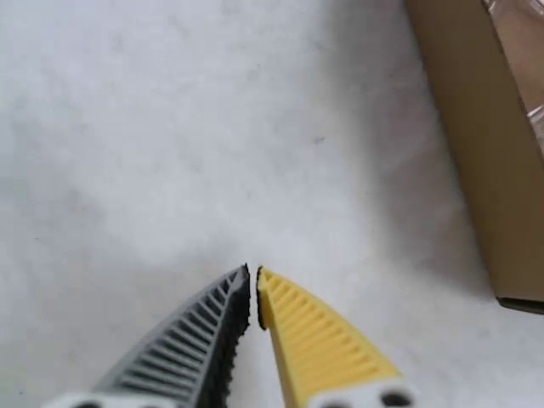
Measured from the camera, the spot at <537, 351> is 0.157 metres away.
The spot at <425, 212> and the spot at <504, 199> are 0.035 metres apart.
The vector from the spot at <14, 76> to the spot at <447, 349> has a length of 0.234 metres.
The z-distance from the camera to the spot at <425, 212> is 0.167 metres.
